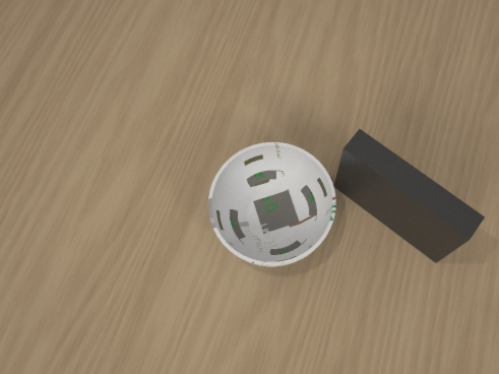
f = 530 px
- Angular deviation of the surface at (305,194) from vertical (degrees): 45°
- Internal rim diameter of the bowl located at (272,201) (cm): 9.7 centimeters
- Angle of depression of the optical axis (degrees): 72°
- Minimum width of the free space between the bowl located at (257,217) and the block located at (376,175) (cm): 0.9 centimeters
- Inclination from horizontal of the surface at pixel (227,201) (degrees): 56°
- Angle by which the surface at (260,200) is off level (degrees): 1°
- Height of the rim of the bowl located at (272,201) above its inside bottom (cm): 4.4 centimeters
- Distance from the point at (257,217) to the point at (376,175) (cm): 12.5 centimeters
